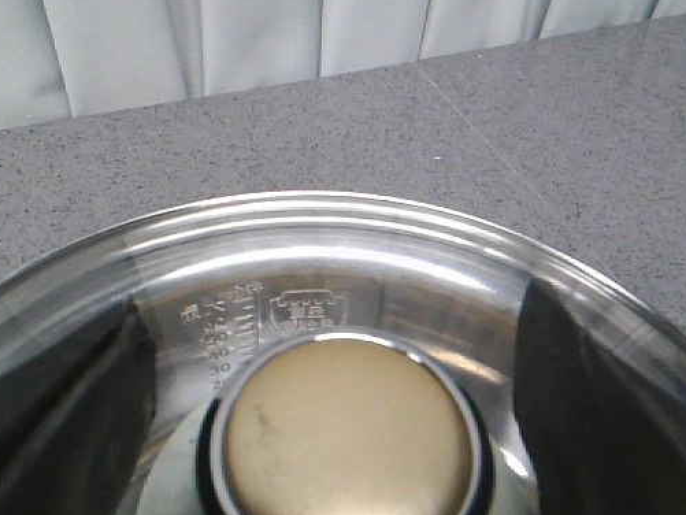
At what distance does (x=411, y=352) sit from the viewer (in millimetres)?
108

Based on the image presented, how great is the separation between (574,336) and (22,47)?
1.397ft

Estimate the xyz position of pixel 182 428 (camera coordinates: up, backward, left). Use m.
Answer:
(-0.027, -0.111, 0.026)

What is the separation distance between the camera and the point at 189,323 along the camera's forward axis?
0.707ft

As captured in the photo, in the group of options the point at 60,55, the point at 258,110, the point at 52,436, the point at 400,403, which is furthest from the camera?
the point at 258,110

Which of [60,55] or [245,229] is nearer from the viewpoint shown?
[245,229]

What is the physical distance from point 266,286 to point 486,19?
43.8 cm

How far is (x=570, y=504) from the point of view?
0.10 meters

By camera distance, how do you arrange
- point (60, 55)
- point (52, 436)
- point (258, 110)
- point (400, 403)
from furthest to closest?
point (258, 110), point (60, 55), point (400, 403), point (52, 436)

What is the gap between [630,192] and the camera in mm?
458

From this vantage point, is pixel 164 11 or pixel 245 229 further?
pixel 164 11

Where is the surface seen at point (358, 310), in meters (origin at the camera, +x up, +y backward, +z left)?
(-0.017, -0.224, -0.005)

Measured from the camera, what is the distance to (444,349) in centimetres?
22.0

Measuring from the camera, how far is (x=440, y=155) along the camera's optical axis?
1.552 feet

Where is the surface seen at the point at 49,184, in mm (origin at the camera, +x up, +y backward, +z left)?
(46, -424, 184)

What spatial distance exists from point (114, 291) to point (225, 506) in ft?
0.41

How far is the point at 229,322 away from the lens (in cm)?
22.1

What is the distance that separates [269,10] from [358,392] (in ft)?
1.42

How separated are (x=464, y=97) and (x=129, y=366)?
46.9cm

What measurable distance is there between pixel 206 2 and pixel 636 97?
35.0 centimetres

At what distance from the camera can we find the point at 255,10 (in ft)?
1.55

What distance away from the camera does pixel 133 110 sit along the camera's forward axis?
0.48 meters

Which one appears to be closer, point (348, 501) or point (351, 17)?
point (348, 501)
